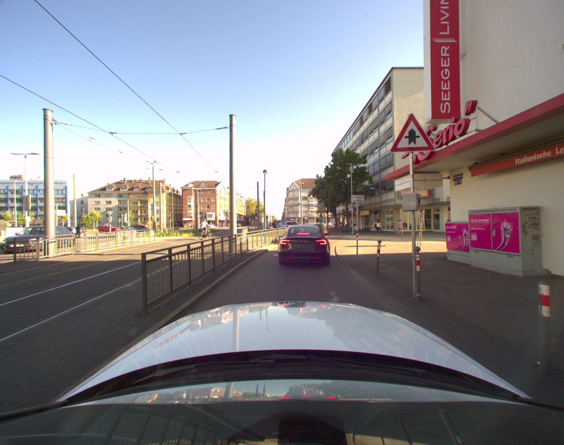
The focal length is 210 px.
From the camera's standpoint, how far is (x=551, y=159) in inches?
195

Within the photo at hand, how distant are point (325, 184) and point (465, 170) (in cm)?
2627

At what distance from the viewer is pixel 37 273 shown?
6.42 meters

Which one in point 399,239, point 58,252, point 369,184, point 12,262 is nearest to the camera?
point 12,262

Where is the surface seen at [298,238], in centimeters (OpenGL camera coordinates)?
(42, -56, -694)

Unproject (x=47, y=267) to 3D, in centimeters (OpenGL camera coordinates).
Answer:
(-829, -158, -735)

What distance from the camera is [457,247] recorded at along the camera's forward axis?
7.26m

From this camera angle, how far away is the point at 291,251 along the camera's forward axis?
7.02m

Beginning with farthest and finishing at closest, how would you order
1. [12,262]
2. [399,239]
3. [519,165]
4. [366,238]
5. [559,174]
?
[366,238]
[399,239]
[12,262]
[519,165]
[559,174]

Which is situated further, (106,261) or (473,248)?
(106,261)

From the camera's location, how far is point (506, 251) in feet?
18.1

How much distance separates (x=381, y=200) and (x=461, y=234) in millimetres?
23361

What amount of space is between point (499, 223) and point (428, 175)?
3022 millimetres

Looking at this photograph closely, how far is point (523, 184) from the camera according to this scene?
5.56 metres

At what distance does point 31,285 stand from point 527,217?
1215cm

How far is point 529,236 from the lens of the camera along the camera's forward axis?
5.24m

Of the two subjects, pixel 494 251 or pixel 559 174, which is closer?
pixel 559 174

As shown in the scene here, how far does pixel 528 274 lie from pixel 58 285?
449 inches

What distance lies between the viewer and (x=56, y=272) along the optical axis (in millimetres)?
6477

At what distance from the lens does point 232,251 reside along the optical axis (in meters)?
7.97

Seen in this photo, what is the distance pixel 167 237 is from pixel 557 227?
24753 mm

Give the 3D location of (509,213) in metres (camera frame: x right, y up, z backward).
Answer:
(5.72, 0.19, -5.41)
